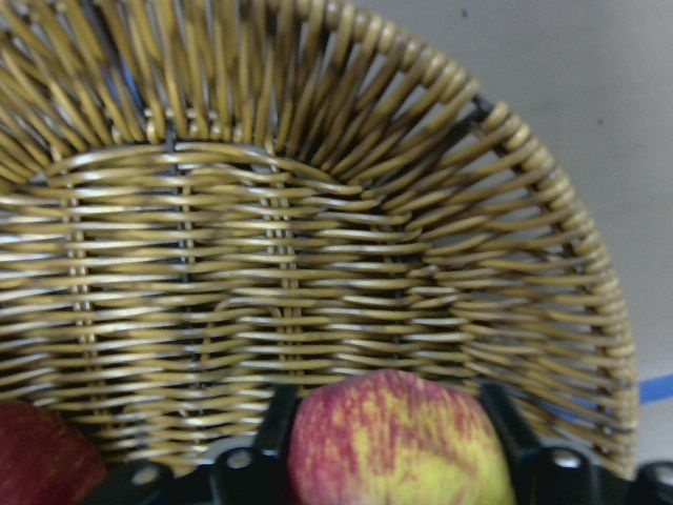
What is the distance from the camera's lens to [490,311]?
0.17m

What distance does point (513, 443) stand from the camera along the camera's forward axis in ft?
0.36

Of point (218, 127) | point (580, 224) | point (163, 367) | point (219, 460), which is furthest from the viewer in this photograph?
point (163, 367)

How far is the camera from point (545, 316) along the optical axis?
0.15m

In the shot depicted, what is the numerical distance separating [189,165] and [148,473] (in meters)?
0.09

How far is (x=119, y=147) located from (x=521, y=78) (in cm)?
13.0

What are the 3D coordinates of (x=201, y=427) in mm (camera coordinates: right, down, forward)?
(-52, 63, 177)

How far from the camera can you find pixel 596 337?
0.471ft

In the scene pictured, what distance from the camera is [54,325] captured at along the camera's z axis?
16.3 cm

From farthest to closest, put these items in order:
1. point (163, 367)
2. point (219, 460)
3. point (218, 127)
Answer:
point (163, 367)
point (218, 127)
point (219, 460)

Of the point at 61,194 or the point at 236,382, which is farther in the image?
the point at 236,382

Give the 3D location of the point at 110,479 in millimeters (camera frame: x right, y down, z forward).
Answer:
(-48, 47, 100)

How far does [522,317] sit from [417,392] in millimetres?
60

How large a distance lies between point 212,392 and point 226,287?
3.9cm

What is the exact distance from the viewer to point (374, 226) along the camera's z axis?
16.5cm

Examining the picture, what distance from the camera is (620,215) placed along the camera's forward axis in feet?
0.58

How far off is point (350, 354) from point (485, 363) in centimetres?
4.8

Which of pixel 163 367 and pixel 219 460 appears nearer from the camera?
pixel 219 460

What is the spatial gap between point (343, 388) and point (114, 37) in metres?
0.10

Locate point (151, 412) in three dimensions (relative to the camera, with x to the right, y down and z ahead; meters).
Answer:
(-0.068, 0.056, 0.171)

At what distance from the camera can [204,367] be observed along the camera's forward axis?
17.1 centimetres

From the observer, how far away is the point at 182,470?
0.17 meters
